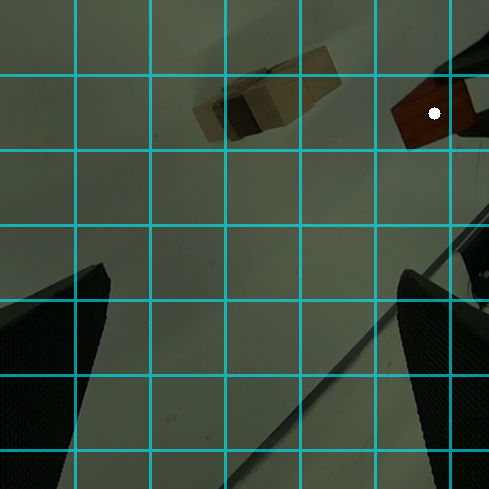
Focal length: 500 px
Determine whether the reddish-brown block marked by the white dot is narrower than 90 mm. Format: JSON {"result": true}
